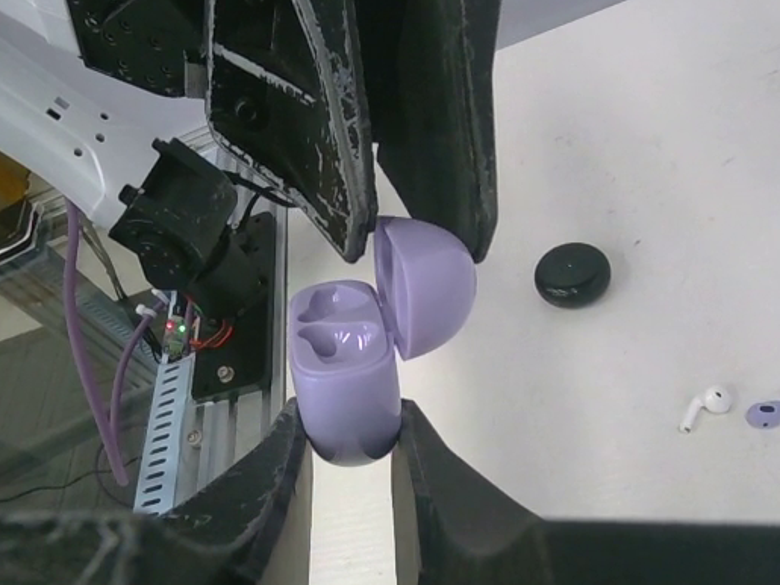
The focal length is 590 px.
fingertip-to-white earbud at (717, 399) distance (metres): 0.26
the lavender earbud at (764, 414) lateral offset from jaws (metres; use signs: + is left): -0.21
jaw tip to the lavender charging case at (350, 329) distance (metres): 0.04
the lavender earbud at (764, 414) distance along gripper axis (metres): 0.08
